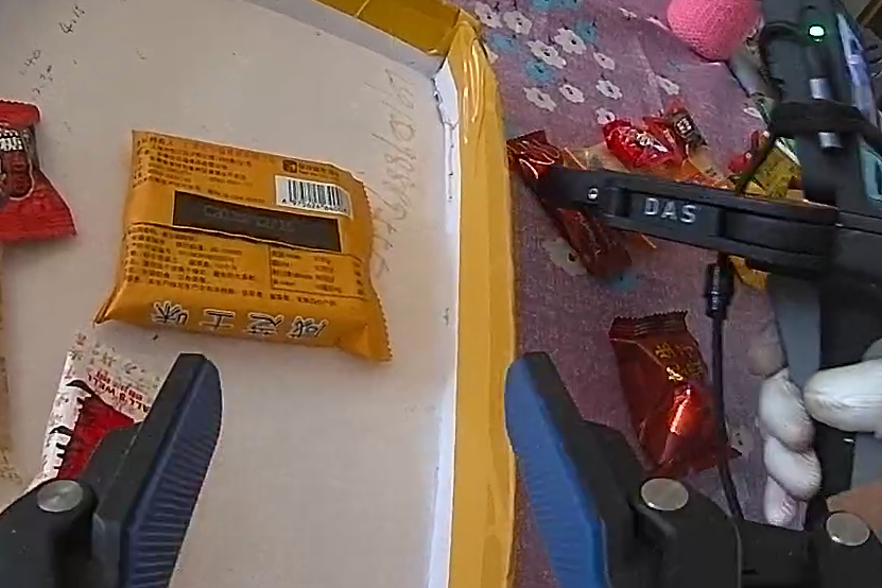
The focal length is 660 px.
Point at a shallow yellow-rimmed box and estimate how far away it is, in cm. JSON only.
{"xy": [480, 183], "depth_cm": 27.0}
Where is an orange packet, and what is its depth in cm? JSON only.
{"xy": [246, 246], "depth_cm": 21.2}
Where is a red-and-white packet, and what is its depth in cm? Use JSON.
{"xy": [98, 405], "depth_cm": 16.7}
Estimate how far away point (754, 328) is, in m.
0.323
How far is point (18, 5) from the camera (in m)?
0.256
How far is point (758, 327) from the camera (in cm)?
32.4
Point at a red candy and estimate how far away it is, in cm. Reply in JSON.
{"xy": [7, 172], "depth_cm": 19.4}
